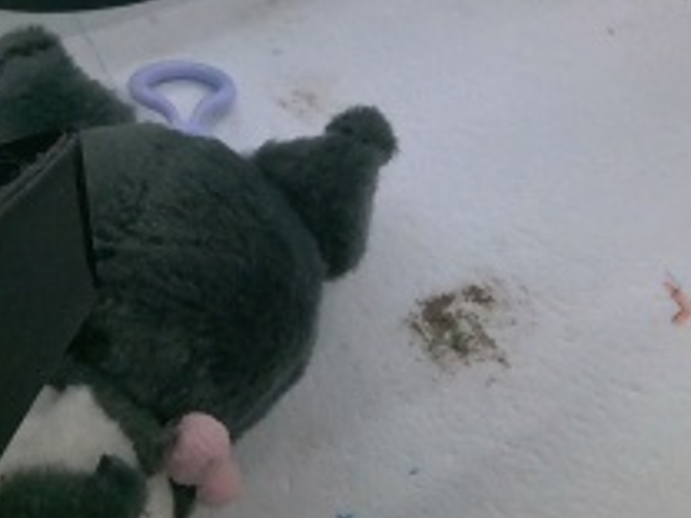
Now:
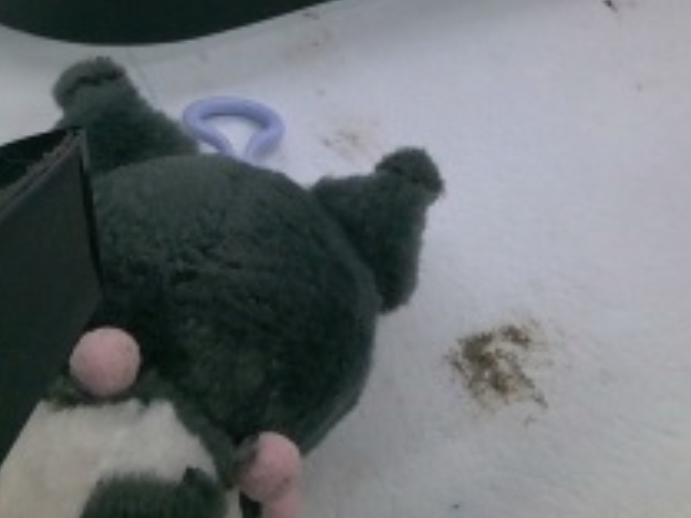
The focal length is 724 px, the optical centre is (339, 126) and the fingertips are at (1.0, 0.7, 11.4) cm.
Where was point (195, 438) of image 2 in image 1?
[113, 424]
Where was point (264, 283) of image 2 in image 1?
[187, 258]
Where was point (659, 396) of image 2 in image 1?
[626, 350]
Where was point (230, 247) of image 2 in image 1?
[152, 221]
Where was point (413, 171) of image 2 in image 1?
[363, 130]
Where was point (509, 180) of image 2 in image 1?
[473, 135]
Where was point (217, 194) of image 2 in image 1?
[139, 165]
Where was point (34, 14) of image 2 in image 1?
out of view
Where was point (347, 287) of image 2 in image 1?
[281, 257]
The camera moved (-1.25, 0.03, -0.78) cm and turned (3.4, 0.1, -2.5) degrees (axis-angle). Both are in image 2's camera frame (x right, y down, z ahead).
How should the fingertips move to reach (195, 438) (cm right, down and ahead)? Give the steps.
Match in image 1: (113, 424)
Lens distortion: small
Without the rotation = (113, 424) rotated by (-3.4, -0.1, 2.5) degrees = (92, 465)
Parallax in x = 92 - 195 = -103 px
Pixels from centre = 92 - 339 = -247 px
Depth = (focal length * move right - pixels from centre * move ahead) / parallax = (724 * (-1.25) - (-247) * (-0.78)) / (-103) = (-905 - 192.66) / (-103) = -1097.66 / (-103) = 10.7 cm
Right of the camera = (x - centre x) * depth / focal length = (195 - 339) * 10.7 / 724 = -2.1 cm
Down from the camera = (y - centre y) * depth / focal length = (438 - 126) * 10.7 / 724 = 4.6 cm
Offset = (right, down, depth) - fingertips = (-2.1, 4.6, 10.7) - (1.0, 0.7, 11.4) = (-3.1, 3.9, -0.7) cm
Between the fingers? no
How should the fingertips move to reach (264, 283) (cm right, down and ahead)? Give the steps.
Match in image 1: (187, 258)
Lens distortion: small
Without the rotation = (187, 258) rotated by (-3.4, -0.1, 2.5) degrees = (177, 296)
Parallax in x = 177 - 264 = -87 px
Pixels from centre = 177 - 339 = -162 px
Depth = (focal length * move right - pixels from centre * move ahead) / parallax = (724 * (-1.25) - (-162) * (-0.78)) / (-87) = (-905 - 126.36) / (-87) = -1031.36 / (-87) = 11.9 cm
Right of the camera = (x - centre x) * depth / focal length = (264 - 339) * 11.9 / 724 = -1.2 cm
Down from the camera = (y - centre y) * depth / focal length = (283 - 126) * 11.9 / 724 = 2.6 cm
Offset = (right, down, depth) - fingertips = (-1.2, 2.6, 11.9) - (1.0, 0.7, 11.4) = (-2.2, 1.9, 0.5) cm
Between the fingers? no
